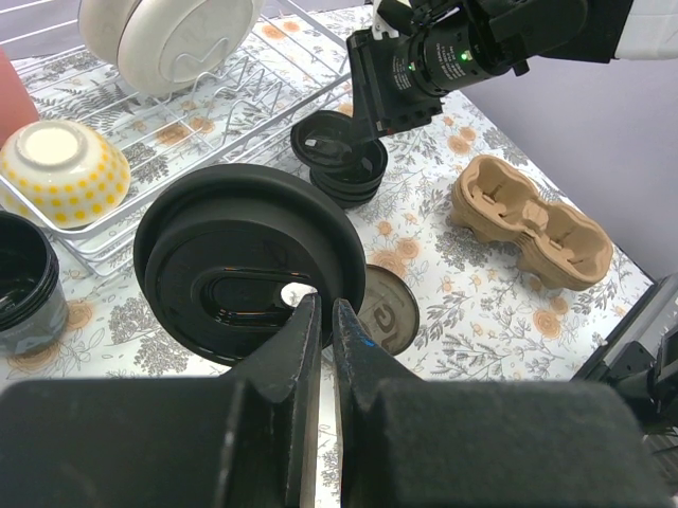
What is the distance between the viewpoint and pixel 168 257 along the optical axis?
0.141 m

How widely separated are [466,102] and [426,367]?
50.4 cm

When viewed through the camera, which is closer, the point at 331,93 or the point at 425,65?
the point at 425,65

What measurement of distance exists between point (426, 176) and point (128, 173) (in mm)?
393

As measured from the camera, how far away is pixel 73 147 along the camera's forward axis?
38.5cm

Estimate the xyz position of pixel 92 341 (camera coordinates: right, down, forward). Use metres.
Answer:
(-0.215, 0.076, 0.373)

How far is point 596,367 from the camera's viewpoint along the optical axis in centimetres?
51.4

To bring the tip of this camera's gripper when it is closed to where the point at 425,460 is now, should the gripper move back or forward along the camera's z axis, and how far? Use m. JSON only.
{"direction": "back", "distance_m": 0.114}

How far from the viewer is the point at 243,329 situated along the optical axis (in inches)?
6.14

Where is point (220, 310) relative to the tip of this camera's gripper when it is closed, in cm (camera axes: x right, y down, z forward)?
(-4.0, 0.2, 0.7)

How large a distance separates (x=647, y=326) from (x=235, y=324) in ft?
2.118

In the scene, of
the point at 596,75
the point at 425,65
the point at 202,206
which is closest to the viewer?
the point at 202,206

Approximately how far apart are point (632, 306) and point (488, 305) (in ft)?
0.816

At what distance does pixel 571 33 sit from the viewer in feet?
0.846

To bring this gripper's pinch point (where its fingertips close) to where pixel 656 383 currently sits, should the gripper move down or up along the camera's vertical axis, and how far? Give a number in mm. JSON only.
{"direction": "down", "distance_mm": 108}

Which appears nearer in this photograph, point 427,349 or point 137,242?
point 137,242

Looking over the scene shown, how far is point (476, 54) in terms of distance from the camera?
31.0 cm

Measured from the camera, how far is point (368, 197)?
20.18 inches

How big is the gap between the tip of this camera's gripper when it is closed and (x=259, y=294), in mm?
25

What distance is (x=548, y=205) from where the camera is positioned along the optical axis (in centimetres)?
54.3

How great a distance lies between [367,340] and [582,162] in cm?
73.1

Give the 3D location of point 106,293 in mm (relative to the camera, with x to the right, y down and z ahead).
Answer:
(-216, 35, 398)

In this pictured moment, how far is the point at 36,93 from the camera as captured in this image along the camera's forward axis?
19.34 inches

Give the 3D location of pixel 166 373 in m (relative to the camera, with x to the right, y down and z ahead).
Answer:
(-0.149, 0.105, 0.377)

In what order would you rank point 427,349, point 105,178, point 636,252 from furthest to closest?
point 636,252 > point 427,349 > point 105,178

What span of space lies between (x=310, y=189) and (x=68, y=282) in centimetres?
35.3

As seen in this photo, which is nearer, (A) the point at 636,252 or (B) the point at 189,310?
(B) the point at 189,310
